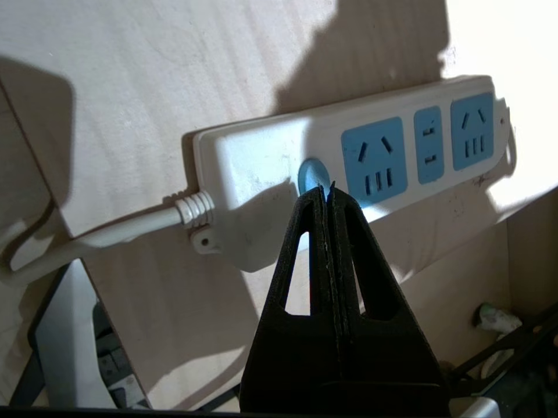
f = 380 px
Taking 300 mm as the threshold, is the spot at pixel (183, 110) beyond it from the camera? Format: JSON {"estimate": false}
how far is the spot at pixel (178, 74) from the spot at pixel (424, 129) in real life
[millimetres] Format: JSON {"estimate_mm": 116}
Find the distance between the spot at pixel (178, 74) and the camera. [millimetres] Format: JSON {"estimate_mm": 144}
Give me the direct distance from the spot at pixel (347, 177) to the spot at pixel (204, 327). [millimetres] Format: JSON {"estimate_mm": 92}
What is the direct line distance between the spot at pixel (200, 274) and the spot at pixel (183, 110) (millimetres)? Format: JSON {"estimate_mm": 68}
Tell me how far into the scene the spot at pixel (424, 129) sits, measured from the camera. [millimetres] Format: JSON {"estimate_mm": 182}
What's the depth of the spot at pixel (204, 327) in this frame (millimetres)? Format: JSON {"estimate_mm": 168}
